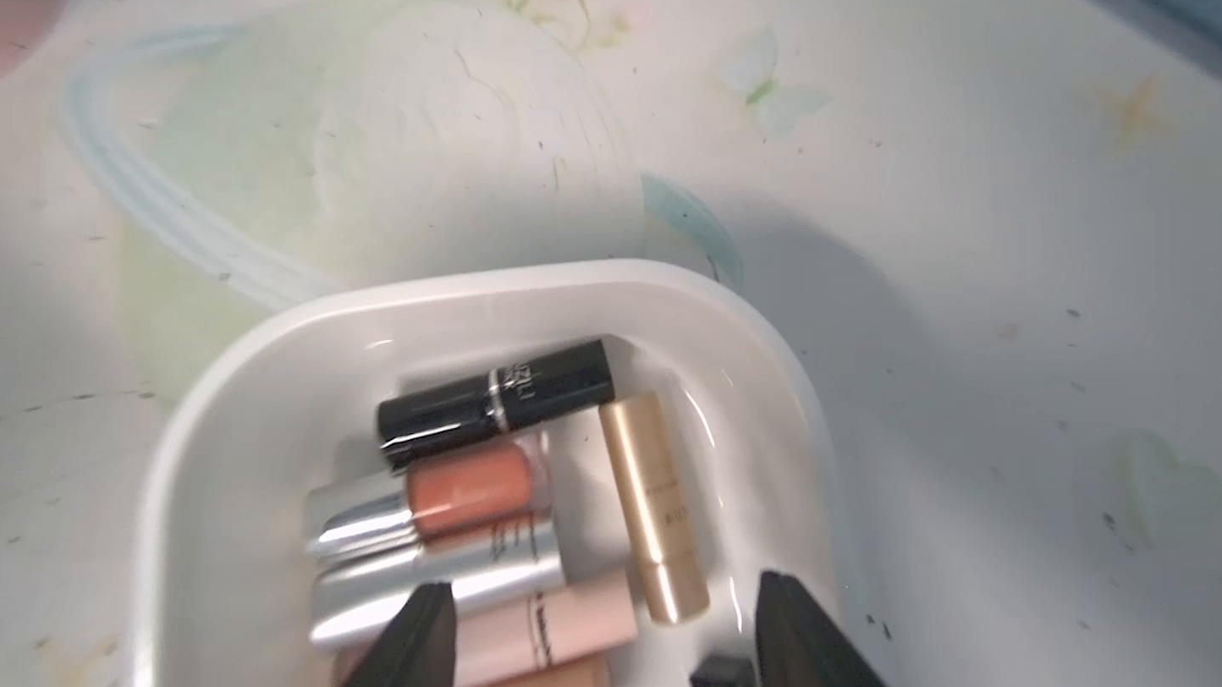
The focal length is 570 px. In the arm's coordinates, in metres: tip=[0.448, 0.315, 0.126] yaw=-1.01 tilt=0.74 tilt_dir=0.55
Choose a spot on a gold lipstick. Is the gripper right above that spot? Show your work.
Gold lipstick: pixel (654, 508)
Where the gripper would land: (591, 524)
Gap right in the image ≈ 0.020 m
Gap up in the image ≈ 0.006 m
Image right, in the arm's axes = (cos(yaw), sin(yaw)) = (cos(-1.01), sin(-1.01)) = (0.532, -0.847)
Image up, in the arm's axes = (-sin(yaw), cos(yaw)) = (0.847, 0.532)
Move = gap right × image right + gap up × image up = 0.020 × (0.532, -0.847) + 0.006 × (0.847, 0.532) = (0.016, -0.014) m
Goal = tip + move = (0.448, 0.315) + (0.016, -0.014) = (0.464, 0.301) m
Length of the move = √(0.016² + (-0.014)²) = 0.021 m
Lined up (within 0.02 m)? 0.021 ≥ 0.02, so no
